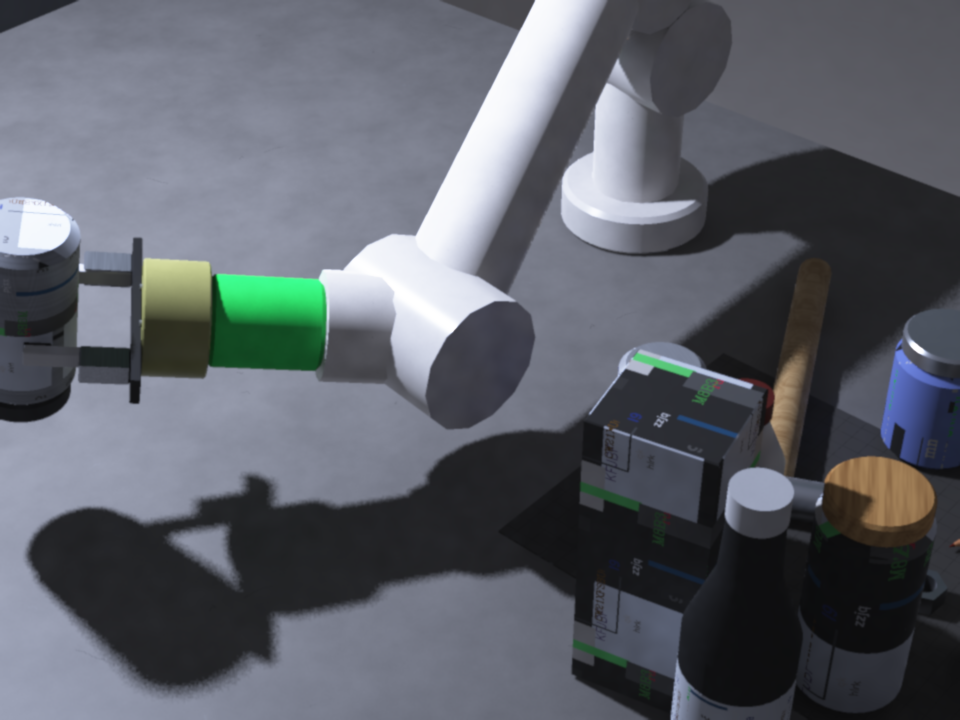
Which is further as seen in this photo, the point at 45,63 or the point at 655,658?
the point at 45,63

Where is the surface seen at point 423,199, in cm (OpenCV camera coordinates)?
(-4.8, -13.5, 140.3)

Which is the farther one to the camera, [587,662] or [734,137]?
[734,137]

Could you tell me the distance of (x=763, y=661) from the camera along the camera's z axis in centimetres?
79.9

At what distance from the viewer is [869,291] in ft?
4.25

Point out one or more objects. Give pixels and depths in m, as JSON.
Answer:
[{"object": "jar", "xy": [864, 582], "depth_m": 0.889}]

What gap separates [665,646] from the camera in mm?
927

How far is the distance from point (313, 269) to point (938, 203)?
0.53 m

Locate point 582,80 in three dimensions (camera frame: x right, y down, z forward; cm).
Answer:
(6.9, -18.9, 112.6)

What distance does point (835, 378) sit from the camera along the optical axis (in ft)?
3.96

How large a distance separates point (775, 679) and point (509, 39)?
0.96 m

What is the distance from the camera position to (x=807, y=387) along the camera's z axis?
1166mm

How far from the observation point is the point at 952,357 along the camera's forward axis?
1071mm

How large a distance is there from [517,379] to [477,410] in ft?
0.11

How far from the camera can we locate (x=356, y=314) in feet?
3.33

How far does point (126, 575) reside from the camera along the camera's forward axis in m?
1.05

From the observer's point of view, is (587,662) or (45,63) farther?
(45,63)

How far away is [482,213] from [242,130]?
1.630 feet
